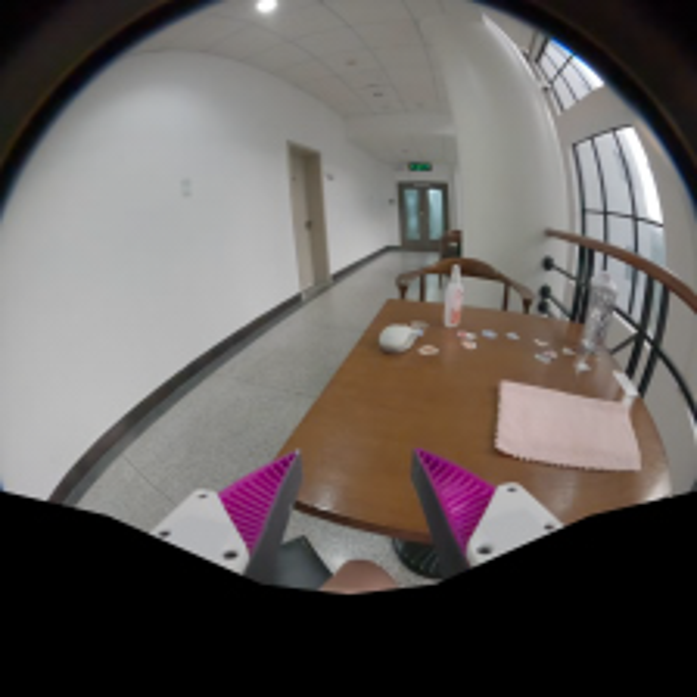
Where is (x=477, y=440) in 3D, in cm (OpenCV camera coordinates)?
(17.1, 12.3, 32.0)

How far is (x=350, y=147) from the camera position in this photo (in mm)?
4151

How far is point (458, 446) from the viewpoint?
12.43 inches

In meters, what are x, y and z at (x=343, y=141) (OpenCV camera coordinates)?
(-0.095, -3.735, 3.880)

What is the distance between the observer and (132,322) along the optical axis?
1316 millimetres

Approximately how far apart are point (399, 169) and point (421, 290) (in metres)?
6.706

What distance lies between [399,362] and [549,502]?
1.215ft

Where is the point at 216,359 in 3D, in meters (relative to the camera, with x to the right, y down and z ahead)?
(-1.103, 0.097, 2.076)

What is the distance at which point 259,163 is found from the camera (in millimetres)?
2199

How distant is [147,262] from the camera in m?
1.370

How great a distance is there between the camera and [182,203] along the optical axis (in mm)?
1516

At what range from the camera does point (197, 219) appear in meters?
1.703

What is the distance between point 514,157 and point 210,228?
229.5cm

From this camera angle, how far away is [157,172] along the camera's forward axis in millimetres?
1205

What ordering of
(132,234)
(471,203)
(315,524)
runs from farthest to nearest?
(471,203)
(132,234)
(315,524)

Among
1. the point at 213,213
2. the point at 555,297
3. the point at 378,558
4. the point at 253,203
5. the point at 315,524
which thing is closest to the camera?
the point at 378,558

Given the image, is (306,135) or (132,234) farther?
(306,135)

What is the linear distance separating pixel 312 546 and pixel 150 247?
1928mm

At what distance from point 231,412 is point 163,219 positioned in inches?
55.88

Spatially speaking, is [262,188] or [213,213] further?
[262,188]

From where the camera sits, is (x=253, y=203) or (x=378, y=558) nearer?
(x=378, y=558)

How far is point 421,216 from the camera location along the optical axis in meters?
6.463

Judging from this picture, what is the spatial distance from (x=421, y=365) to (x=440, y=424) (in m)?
0.163
